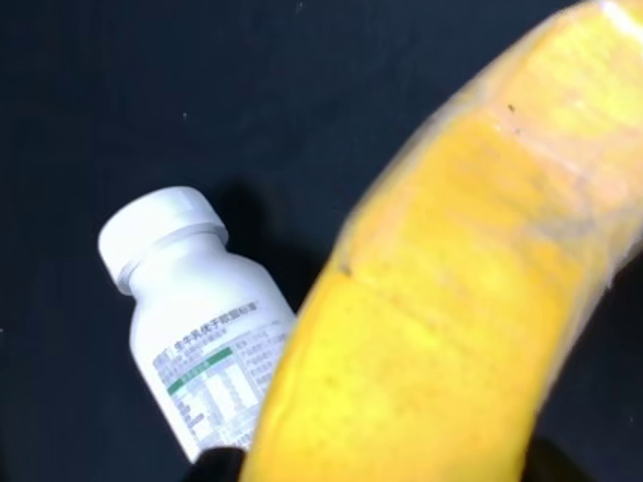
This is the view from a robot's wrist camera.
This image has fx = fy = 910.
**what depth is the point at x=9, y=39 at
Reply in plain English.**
Depth: 35.0cm.

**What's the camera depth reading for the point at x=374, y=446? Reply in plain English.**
About 8.4cm.

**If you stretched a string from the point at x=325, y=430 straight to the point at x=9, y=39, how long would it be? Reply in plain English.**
approx 30.4cm

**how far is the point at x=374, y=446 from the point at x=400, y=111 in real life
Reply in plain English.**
About 24.5cm.

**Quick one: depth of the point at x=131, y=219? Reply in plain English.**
26.9cm.

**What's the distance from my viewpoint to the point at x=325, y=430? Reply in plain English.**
Estimated at 8.5cm.

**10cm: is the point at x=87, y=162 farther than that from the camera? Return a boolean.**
true

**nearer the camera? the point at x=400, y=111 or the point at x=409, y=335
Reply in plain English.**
The point at x=409, y=335, by the look of it.

